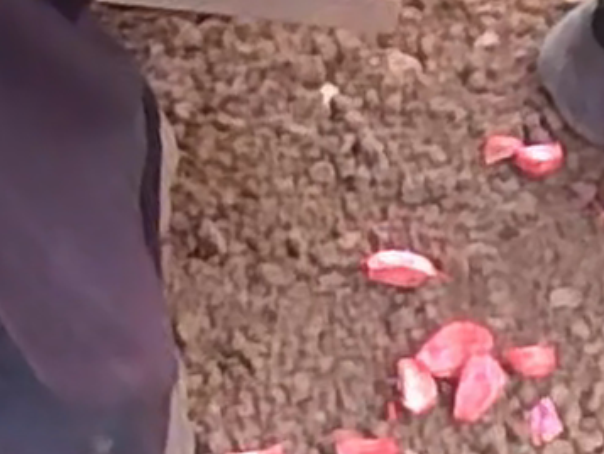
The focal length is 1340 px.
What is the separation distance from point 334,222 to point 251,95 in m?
0.096

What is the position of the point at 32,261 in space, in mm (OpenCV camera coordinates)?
(-79, 10, 401)

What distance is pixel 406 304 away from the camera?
0.661m

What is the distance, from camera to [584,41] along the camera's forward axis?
69.2 centimetres

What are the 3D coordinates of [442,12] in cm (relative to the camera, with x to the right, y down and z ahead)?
(8.0, -12.2, 77.1)

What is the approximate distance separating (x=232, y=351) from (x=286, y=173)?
108 mm

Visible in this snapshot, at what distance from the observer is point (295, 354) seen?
0.645m

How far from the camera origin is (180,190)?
70.5 centimetres

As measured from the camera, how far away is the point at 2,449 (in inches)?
22.32

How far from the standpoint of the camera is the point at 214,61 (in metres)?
0.753

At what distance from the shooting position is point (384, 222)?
69.1cm

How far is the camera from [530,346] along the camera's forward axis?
0.640 meters

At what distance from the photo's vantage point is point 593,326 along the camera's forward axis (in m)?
0.642

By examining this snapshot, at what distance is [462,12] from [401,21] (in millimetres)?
36

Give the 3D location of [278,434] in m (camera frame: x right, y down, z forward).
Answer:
(-0.011, 0.095, 0.614)
